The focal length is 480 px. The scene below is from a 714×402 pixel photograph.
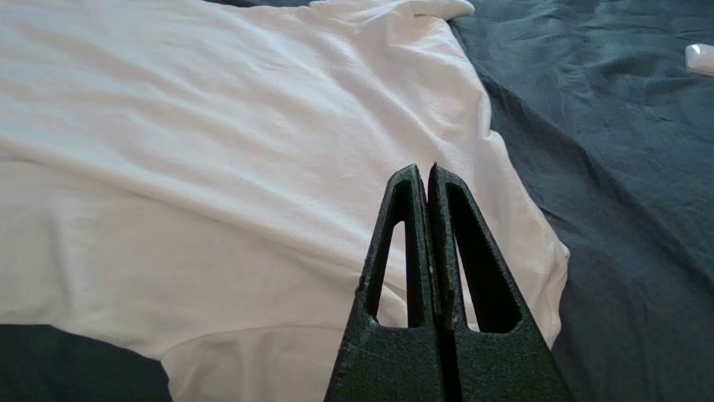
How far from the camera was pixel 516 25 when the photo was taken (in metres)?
0.590

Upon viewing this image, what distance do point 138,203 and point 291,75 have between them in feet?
0.646

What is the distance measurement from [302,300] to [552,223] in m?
0.187

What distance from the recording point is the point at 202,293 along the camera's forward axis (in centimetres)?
29.1

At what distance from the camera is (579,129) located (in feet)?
1.357

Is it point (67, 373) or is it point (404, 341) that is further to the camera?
point (67, 373)

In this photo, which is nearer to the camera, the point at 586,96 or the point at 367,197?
the point at 367,197

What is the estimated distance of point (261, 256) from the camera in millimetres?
303

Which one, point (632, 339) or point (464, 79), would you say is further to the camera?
point (464, 79)

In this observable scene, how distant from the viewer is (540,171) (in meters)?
0.379

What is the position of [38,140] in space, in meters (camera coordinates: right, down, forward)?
(-0.256, -0.049, 0.399)

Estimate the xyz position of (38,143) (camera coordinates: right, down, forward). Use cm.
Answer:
(-25.5, -4.7, 39.7)

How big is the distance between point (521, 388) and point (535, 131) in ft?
1.249

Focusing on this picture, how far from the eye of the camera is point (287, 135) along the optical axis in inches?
15.66

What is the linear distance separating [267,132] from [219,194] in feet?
0.257

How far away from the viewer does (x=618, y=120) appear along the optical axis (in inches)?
16.69

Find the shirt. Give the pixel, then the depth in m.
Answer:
[201,152], 0.383 m

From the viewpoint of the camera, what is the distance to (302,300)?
0.926 ft
